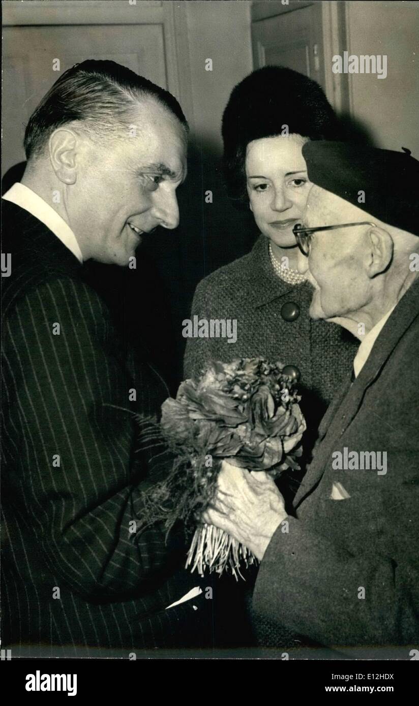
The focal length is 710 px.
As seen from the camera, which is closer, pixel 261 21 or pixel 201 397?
pixel 201 397

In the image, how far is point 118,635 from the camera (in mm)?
2391

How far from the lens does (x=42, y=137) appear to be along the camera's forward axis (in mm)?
2396

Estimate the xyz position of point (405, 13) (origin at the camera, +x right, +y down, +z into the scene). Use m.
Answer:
(0.69, -1.19, 2.48)

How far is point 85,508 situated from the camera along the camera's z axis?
2205 mm

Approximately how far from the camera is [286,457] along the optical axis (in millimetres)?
2189

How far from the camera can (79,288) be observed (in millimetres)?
2260

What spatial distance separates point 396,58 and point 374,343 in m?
1.05

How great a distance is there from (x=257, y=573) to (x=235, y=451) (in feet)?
1.58

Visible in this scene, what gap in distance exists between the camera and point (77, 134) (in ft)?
7.73

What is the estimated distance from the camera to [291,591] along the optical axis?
2096 mm

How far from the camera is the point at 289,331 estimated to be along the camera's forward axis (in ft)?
8.14

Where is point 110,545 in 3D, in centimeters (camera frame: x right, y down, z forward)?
(-31, 61, 223)

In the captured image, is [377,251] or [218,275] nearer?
[377,251]

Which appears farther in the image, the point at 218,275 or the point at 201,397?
the point at 218,275

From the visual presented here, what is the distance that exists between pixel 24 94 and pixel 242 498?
158cm

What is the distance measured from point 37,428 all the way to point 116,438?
25 centimetres

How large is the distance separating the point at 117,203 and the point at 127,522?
1.05 metres

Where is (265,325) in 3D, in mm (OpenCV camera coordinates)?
(196, -98, 2492)

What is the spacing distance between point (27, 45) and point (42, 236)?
2.42ft

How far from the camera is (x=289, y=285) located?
2488 mm
